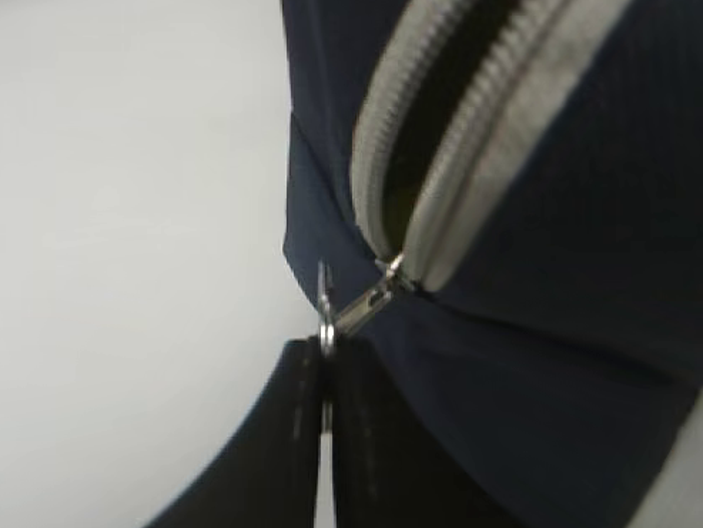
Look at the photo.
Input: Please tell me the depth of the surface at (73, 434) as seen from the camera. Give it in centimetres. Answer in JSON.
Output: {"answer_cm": 22.5}
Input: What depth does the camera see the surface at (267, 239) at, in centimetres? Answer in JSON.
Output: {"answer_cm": 26.8}
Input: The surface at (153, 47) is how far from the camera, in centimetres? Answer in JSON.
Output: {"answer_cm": 34.2}
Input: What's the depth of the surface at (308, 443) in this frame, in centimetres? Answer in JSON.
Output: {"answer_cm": 8.7}
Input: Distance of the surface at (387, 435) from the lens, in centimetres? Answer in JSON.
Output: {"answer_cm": 8.7}
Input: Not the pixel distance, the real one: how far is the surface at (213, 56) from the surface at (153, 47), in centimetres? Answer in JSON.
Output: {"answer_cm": 3.2}
